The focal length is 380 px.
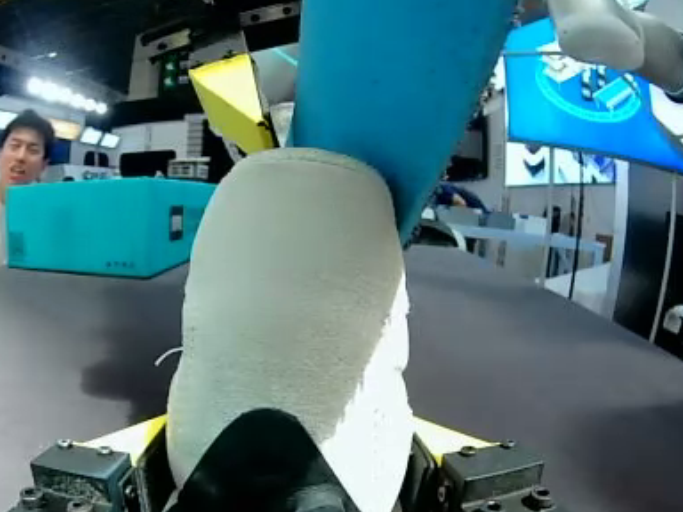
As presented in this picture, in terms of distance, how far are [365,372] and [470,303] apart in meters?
0.445

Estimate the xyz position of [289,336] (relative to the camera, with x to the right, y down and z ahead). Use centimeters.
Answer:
(-0.9, 1.4, 6.3)

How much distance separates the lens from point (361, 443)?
60mm

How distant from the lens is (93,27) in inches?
172.47

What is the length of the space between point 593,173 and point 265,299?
150.56 inches

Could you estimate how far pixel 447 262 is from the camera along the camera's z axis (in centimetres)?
83.0

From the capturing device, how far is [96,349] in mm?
233

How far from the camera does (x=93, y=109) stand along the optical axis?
194.45 inches

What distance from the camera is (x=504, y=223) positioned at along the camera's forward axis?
229.9 centimetres

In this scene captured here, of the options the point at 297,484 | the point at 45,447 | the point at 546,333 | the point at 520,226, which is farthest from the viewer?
the point at 520,226

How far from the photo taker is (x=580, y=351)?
313 millimetres

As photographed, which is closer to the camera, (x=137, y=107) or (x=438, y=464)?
(x=438, y=464)

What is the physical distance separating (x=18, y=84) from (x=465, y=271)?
23.590ft

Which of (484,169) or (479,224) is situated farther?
(484,169)

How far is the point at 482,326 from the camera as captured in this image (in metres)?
0.380

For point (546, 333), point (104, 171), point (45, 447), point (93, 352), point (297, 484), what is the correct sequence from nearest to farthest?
point (297, 484)
point (45, 447)
point (93, 352)
point (546, 333)
point (104, 171)

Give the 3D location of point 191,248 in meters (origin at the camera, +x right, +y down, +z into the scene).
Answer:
(-0.259, -0.016, 0.616)

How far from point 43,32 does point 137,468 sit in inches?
283.26

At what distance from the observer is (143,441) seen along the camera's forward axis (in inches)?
2.84

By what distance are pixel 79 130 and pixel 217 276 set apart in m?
6.760

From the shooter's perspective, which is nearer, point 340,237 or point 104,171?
point 340,237

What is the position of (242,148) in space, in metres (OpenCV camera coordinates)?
(-0.028, -0.032, 0.104)

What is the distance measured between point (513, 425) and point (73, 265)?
1.873 ft
